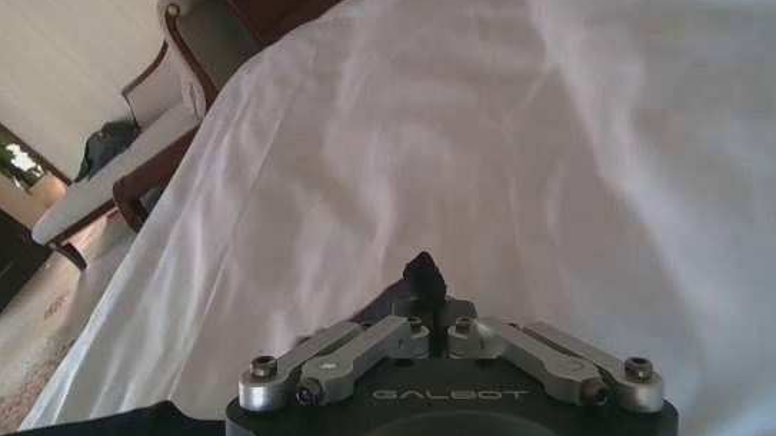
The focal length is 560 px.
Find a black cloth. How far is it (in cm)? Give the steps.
Location: (116, 135)
Edge pixels: (81, 164), (132, 122)
Apparent size = √((132 − 81)² + (164 − 122)²) = 66 px
Actual size ≈ 41.0 cm
Depth = focal length × actual size / apparent size = 560 × 41.0 / 66 = 347.9 cm
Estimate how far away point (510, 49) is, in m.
0.555
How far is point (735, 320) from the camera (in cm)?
24.5
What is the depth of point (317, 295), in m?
0.445
